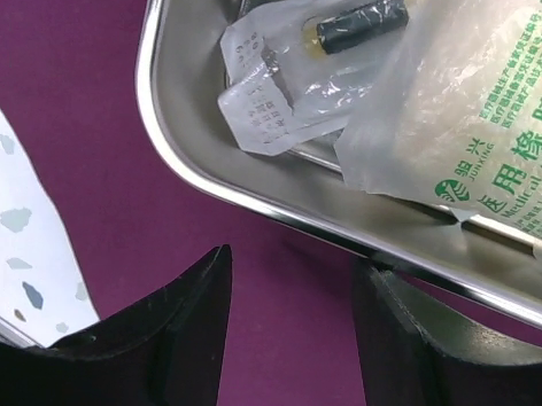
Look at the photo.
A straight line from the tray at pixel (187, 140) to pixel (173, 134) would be 5 mm long.
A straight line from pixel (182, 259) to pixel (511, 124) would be 144 mm long.
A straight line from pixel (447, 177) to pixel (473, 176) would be 7 mm long.
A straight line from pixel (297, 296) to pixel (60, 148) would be 124 mm long.
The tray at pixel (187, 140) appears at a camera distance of 140 mm.
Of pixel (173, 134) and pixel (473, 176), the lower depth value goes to pixel (473, 176).
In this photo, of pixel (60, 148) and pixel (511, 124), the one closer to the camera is pixel (511, 124).
